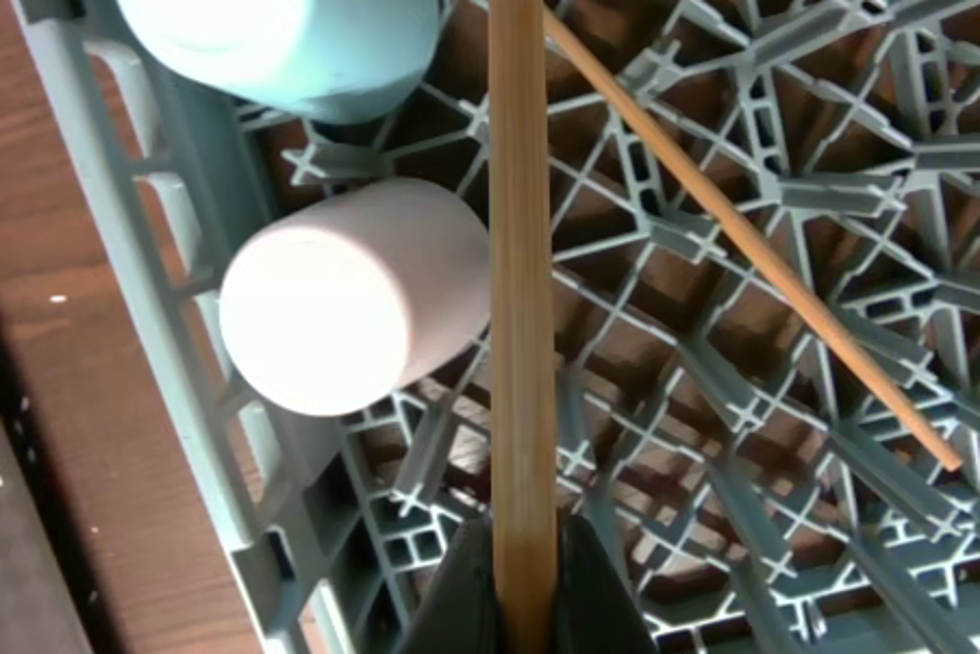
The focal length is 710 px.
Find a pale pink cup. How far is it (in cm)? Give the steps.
Pixel: (357, 281)
Opposite edges: (315, 208), (403, 385)
Span in the image = √((403 - 315)² + (385 - 208)²) = 198 px
Actual span ≈ 5.5 cm
Depth = focal length · actual span / span in the image = 710 · 5.5 / 198 = 19.7 cm
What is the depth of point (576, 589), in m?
0.074
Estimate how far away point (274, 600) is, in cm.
22.8
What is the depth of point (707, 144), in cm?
26.9
